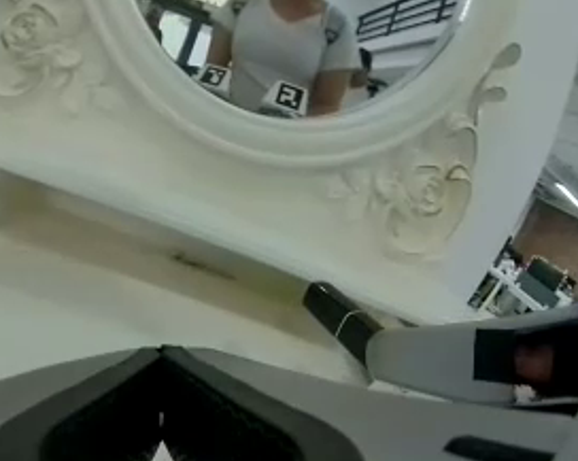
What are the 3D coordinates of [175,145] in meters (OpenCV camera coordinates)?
(-0.118, -0.092, 0.322)

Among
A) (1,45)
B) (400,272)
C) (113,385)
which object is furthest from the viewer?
(400,272)

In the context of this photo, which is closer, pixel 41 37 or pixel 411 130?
pixel 41 37

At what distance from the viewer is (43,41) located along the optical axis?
0.225m

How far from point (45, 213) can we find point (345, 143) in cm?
34.3

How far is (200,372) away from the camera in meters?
0.092

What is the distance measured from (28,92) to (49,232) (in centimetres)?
16.3

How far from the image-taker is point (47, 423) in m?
0.047

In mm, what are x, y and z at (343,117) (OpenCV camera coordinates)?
(64, -121, 356)

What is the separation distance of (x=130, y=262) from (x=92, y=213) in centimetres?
8.4

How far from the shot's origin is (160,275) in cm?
31.7

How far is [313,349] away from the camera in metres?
0.352

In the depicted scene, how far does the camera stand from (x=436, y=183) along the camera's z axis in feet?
1.343

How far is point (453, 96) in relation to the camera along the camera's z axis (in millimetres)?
374

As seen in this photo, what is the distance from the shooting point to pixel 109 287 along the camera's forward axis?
255mm

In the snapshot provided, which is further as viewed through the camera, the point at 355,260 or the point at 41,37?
the point at 355,260

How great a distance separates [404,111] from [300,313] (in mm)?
260

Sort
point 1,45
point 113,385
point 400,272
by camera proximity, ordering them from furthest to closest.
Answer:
point 400,272
point 1,45
point 113,385

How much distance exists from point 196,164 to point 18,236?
0.204 metres

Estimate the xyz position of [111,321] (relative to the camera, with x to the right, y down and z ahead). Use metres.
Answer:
(-0.133, 0.077, 0.224)

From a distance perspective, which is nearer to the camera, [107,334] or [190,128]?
[107,334]

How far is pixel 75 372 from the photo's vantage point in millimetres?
75

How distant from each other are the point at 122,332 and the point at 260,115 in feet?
0.820
